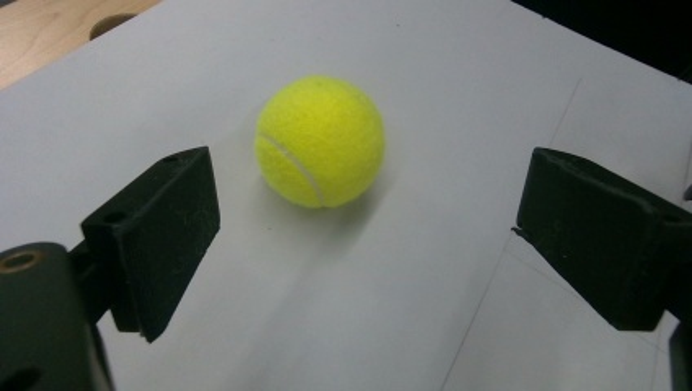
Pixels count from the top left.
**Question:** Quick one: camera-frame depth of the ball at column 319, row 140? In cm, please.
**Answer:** 15.4 cm.

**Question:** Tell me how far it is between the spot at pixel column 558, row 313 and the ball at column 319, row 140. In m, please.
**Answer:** 0.161 m.

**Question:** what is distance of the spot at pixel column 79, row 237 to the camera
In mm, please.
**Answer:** 177 mm.

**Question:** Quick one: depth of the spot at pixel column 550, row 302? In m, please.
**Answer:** 0.196 m.

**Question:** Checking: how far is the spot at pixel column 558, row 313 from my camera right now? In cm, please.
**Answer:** 19.3 cm.

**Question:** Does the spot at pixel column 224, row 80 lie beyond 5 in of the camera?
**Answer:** Yes.

